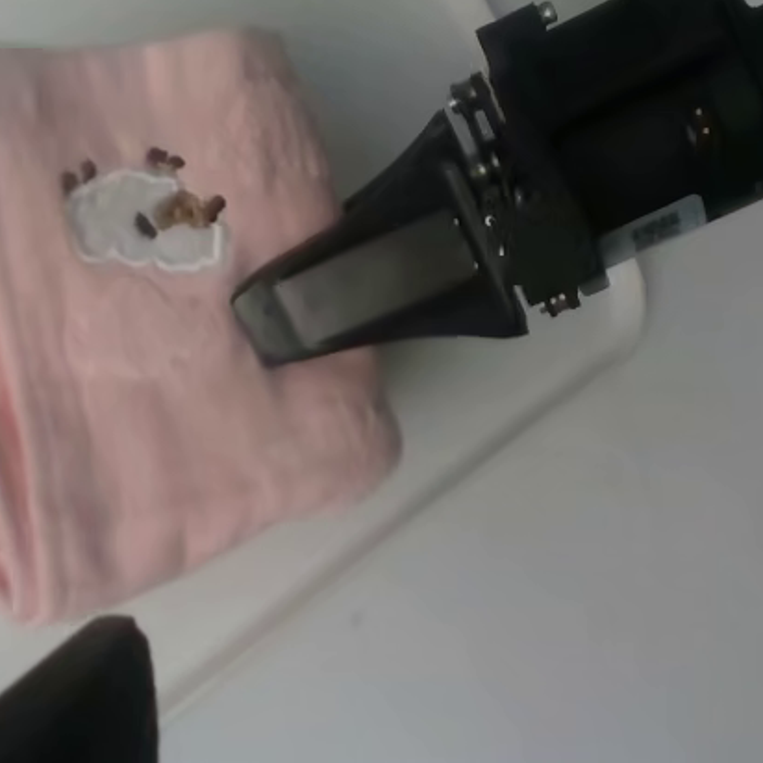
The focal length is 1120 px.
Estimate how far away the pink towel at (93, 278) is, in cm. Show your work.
Actual span ≈ 12.5 cm
Edges: (34, 51), (172, 576)
Span in the image = √((172 - 34)² + (576 - 51)²) = 543 px
Distance from the camera = focal length · actual span / span in the image = 1120 · 12.5 / 543 = 25.8 cm
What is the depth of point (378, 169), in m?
0.385
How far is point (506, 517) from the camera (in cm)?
41.1
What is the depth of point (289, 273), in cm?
25.2
